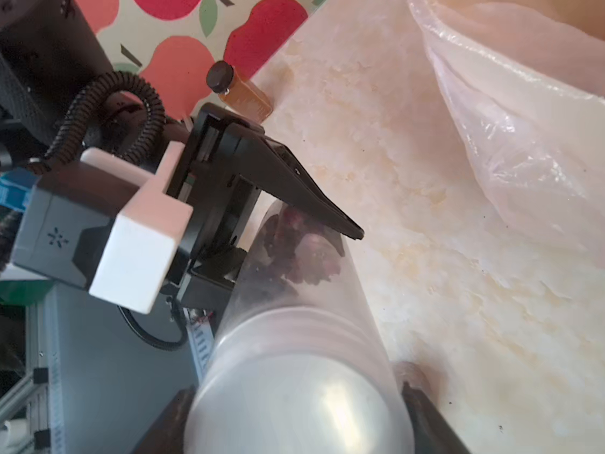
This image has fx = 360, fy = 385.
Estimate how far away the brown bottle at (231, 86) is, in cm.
54.0
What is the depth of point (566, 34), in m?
0.143
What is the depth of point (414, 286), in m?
0.398
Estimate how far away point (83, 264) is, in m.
0.121
